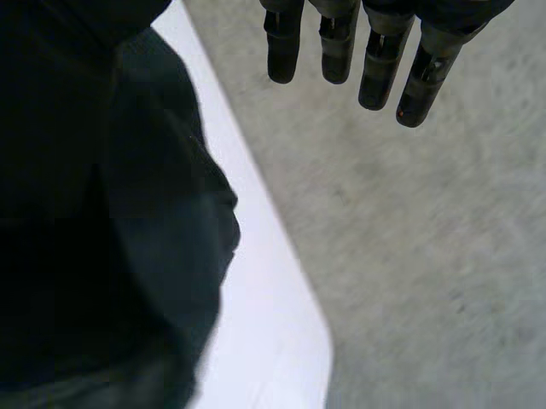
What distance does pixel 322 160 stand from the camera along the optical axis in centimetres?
51.2

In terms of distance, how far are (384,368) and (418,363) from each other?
55 millimetres

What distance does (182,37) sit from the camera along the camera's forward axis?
0.47 m

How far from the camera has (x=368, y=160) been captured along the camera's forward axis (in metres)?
0.49

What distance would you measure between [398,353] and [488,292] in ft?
0.55

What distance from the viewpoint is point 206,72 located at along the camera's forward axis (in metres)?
0.50

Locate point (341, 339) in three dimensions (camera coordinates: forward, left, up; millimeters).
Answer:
(569, -122, -234)

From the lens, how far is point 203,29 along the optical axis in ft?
1.70

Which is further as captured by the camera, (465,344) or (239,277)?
(465,344)

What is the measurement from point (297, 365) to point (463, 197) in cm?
32.0

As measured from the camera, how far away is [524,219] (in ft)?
1.48

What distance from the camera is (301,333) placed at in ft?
1.50

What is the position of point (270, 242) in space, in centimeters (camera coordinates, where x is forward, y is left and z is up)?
(48.0, -0.1, -5.8)

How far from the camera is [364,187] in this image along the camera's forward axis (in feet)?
1.65

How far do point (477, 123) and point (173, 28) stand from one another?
0.43 m

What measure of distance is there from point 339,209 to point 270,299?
0.620 ft

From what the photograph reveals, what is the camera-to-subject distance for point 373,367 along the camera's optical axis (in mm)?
564

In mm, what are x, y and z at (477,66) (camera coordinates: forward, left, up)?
(429, -267, 174)

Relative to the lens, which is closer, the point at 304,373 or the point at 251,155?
the point at 304,373

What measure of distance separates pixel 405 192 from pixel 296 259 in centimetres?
20.0
